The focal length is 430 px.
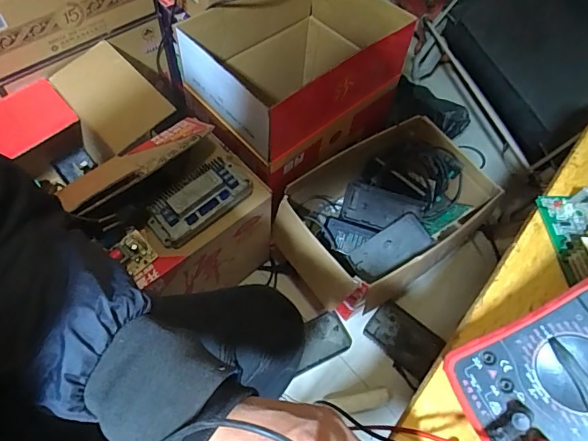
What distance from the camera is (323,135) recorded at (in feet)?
2.89

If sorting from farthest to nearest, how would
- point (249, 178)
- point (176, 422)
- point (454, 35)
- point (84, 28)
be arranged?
point (454, 35) → point (84, 28) → point (249, 178) → point (176, 422)

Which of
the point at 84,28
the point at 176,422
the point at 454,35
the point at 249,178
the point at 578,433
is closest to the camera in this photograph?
the point at 176,422

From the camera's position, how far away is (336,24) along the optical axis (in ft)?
3.09

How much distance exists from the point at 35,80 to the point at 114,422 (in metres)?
0.79

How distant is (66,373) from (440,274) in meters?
0.88

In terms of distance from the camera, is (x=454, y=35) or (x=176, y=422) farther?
(x=454, y=35)

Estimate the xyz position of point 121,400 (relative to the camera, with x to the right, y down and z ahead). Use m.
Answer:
(-0.101, 0.102, 0.256)

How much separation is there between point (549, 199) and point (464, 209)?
508 mm

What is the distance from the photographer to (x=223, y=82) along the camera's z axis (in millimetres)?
721

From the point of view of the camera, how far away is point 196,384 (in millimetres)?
263

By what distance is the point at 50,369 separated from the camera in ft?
0.87

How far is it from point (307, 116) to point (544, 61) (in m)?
0.49

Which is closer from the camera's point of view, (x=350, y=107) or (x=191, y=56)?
(x=191, y=56)

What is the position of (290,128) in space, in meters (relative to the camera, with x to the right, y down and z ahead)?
(-0.008, -0.172, 0.780)

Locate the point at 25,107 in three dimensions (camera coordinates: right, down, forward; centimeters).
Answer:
(-53.1, -22.4, 80.2)

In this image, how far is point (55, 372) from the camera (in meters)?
0.27

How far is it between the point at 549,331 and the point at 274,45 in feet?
2.84

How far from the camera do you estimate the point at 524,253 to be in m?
0.42

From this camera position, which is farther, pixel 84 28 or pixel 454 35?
pixel 454 35

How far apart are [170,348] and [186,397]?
33mm

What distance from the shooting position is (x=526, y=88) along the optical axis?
2.934 ft

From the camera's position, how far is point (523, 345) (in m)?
0.32
